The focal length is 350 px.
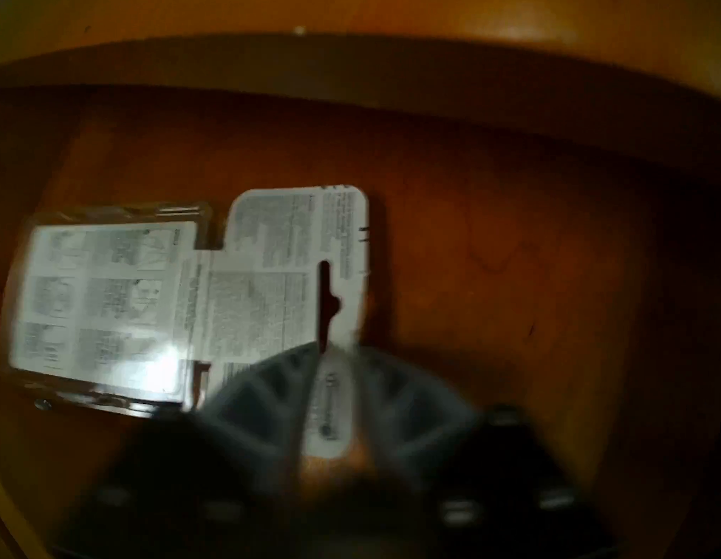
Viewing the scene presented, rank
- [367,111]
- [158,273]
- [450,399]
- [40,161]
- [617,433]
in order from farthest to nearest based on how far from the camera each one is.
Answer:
[40,161] > [367,111] > [158,273] > [617,433] > [450,399]

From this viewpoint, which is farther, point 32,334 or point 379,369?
point 32,334

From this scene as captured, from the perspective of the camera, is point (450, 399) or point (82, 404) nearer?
point (450, 399)

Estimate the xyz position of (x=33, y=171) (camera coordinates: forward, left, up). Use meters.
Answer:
(0.208, 0.247, 0.080)

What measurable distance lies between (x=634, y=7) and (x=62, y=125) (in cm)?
33.2

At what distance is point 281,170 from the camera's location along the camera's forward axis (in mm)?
162

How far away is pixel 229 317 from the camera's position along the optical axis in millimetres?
120

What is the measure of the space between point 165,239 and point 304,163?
72 mm

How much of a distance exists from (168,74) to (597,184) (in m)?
0.145

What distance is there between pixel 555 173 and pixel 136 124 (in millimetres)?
246

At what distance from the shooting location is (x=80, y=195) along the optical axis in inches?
8.09

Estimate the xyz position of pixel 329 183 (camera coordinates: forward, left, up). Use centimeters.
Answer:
(15.3, 1.4, 4.3)

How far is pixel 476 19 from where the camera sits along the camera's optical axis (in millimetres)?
38

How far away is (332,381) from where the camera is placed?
111 millimetres

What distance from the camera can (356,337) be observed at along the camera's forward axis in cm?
11.6

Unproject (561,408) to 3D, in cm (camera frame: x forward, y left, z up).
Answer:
(11.3, -6.8, -4.4)

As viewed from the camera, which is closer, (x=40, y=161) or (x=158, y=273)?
(x=158, y=273)

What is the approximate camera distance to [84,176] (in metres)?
0.208

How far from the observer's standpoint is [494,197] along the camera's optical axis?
5.24 inches

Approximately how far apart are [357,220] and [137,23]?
87 millimetres

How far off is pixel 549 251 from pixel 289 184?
0.374 feet

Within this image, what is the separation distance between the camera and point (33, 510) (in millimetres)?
150

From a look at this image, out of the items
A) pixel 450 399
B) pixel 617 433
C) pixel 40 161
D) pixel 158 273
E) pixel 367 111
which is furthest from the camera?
pixel 40 161
